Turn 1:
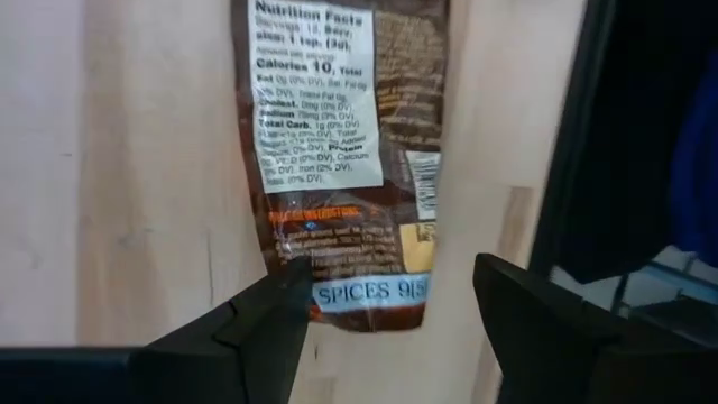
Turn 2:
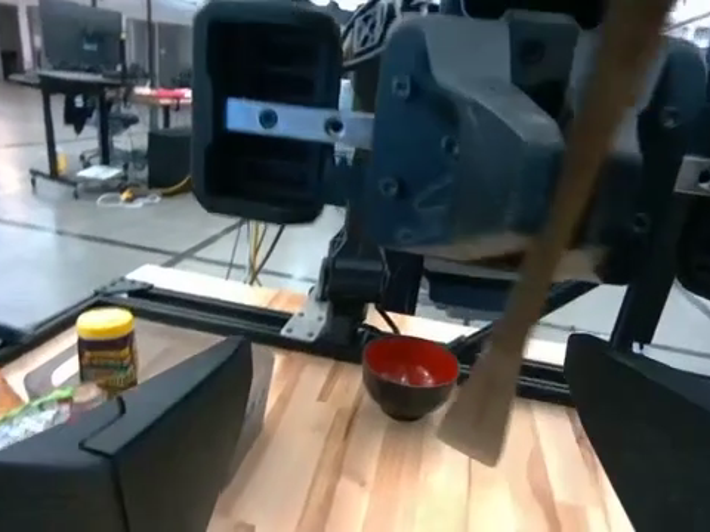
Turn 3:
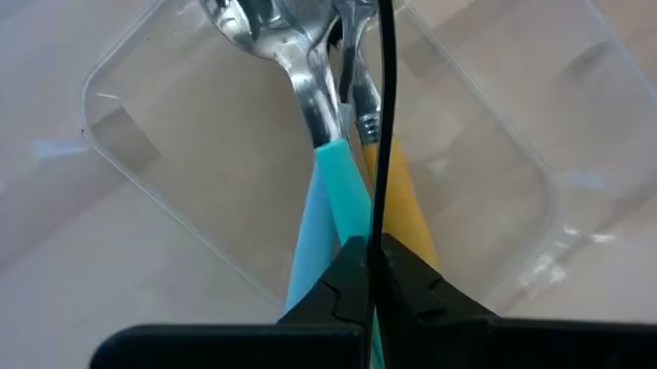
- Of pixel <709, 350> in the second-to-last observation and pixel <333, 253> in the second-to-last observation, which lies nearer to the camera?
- pixel <333, 253> in the second-to-last observation
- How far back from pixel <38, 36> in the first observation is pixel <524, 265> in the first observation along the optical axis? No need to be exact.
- 4 inches
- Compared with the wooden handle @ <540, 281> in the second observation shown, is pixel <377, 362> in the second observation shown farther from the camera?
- yes
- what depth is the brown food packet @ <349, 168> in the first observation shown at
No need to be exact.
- 4 inches
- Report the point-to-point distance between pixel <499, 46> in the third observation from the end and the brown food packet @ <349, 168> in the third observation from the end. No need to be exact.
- 4 inches
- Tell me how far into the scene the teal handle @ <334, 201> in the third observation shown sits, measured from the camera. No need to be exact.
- 4 inches
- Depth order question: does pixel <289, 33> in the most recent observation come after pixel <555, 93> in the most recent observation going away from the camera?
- no
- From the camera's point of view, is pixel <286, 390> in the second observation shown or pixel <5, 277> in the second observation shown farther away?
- pixel <5, 277> in the second observation shown
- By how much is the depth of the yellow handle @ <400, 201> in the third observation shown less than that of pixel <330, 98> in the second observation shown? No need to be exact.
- 1 inch
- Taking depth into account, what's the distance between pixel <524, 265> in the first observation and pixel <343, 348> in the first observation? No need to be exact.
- 4 inches
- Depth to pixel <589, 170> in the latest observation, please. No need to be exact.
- 6 inches
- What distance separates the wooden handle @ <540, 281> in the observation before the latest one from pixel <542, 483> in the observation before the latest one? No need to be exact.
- 18 inches
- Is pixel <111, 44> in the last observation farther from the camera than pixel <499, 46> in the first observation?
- no
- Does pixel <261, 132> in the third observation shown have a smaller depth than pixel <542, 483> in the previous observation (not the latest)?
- yes
